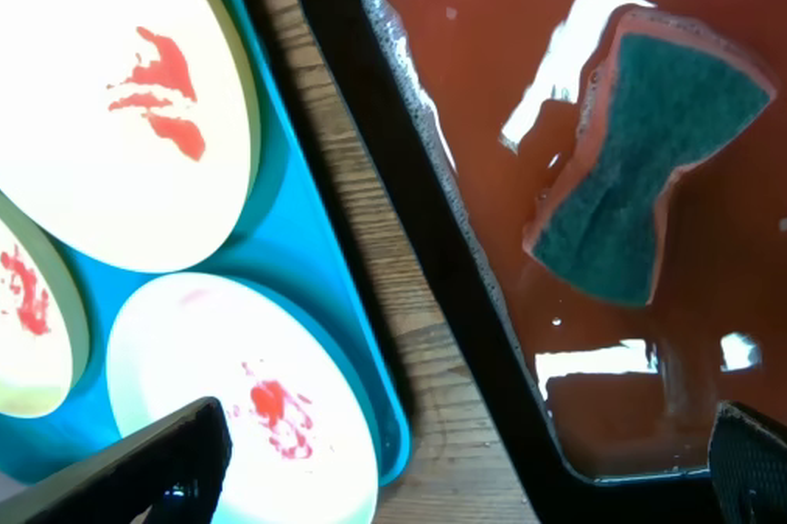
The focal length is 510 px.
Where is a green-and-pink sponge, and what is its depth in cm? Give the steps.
Pixel: (650, 167)
Opposite edges: (560, 277), (709, 29)
Span in pixels = √((709 − 560)² + (277 − 29)²) = 289 px
Real span ≈ 9.8 cm
Distance from the camera = focal length × real span / span in pixels = 510 × 9.8 / 289 = 17.3 cm
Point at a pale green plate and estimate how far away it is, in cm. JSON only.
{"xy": [114, 112], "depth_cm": 25.0}
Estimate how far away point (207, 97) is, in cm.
22.9
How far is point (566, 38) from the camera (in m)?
0.182
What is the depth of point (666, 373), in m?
0.214
